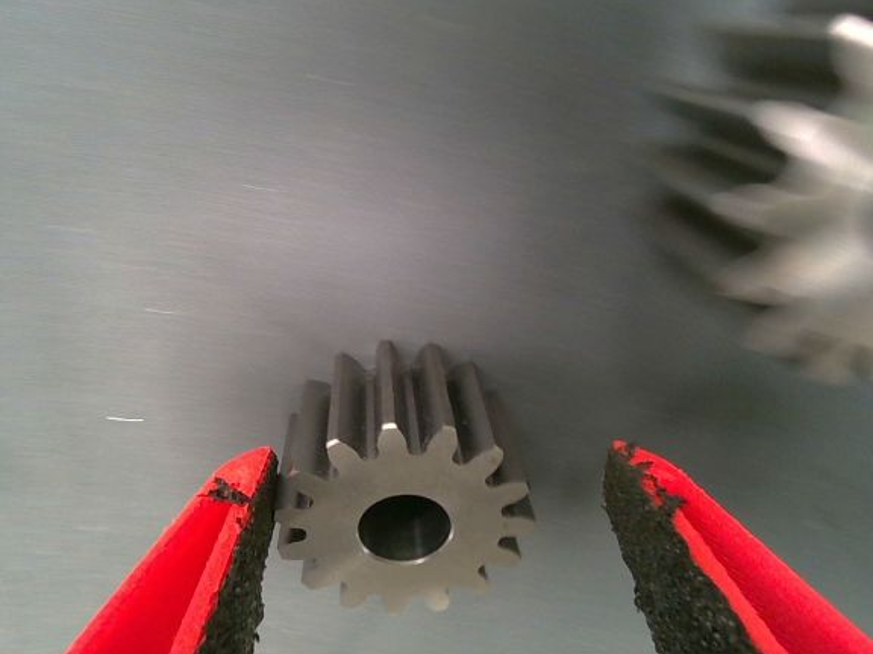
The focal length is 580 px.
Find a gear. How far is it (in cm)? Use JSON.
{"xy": [406, 491], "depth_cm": 8.4}
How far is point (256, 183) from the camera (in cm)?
9.1
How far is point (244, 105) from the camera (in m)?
0.086
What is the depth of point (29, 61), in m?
0.082
